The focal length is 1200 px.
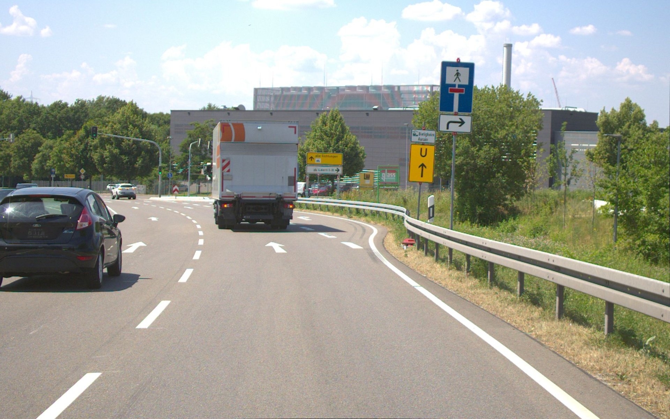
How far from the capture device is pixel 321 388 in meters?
9.05

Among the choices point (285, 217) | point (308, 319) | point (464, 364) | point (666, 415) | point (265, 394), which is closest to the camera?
point (666, 415)

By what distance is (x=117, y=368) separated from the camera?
990cm

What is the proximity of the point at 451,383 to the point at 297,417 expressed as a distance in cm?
176

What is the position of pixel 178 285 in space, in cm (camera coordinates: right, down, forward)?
(-230, 119, 1787)

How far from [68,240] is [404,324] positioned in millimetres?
5273

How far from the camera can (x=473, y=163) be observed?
63.2 meters

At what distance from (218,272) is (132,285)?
2.67m

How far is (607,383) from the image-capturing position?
947 centimetres

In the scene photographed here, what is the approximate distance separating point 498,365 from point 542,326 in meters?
2.80

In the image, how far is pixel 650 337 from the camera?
11.2 meters

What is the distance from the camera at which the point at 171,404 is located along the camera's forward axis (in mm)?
8375

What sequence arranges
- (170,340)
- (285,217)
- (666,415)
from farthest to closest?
(285,217)
(170,340)
(666,415)

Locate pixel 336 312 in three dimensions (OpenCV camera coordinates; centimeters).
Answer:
(5, 127, 1425)

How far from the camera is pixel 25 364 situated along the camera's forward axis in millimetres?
10372

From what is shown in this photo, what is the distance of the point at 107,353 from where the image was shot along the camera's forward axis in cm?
1088

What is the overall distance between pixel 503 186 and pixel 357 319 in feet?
162

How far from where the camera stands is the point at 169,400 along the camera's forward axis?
852cm

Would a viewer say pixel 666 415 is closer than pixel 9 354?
Yes

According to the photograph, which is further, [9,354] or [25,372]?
[9,354]

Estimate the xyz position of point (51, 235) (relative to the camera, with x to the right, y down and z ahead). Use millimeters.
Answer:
(-3751, 402, 15951)

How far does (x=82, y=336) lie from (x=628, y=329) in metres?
5.48
